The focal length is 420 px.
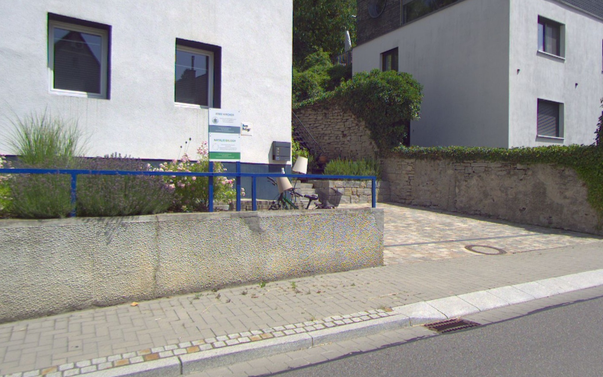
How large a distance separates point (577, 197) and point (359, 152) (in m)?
6.74

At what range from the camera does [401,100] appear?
1374 centimetres

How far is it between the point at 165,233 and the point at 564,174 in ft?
32.7

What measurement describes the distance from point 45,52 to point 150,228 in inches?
153

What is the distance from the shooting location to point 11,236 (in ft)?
12.6

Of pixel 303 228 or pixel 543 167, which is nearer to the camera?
pixel 303 228

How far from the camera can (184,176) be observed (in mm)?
5059

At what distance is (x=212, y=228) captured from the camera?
16.0 ft

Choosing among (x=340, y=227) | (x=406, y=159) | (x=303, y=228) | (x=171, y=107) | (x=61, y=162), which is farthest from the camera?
(x=406, y=159)

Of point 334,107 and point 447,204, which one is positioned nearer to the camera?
point 447,204

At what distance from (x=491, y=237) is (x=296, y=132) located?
9.46 m

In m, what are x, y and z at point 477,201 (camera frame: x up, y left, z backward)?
(-0.35, -5.06, -11.99)

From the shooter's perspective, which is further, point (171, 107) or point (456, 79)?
point (456, 79)

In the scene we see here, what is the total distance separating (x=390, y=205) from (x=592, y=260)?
6145 mm

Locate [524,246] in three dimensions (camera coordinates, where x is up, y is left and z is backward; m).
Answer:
(-1.07, -4.30, -8.04)

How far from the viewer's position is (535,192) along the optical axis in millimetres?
10894

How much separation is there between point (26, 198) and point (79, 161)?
0.74 meters

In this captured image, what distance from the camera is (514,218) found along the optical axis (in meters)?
11.3

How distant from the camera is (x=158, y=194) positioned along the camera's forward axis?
4.71 metres

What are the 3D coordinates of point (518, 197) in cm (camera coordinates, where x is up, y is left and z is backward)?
(-23, -587, -1121)

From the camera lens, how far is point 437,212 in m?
11.5

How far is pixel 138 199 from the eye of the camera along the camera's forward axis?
14.8ft

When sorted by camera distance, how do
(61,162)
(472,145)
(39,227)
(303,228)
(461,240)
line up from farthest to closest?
(472,145) → (461,240) → (303,228) → (61,162) → (39,227)
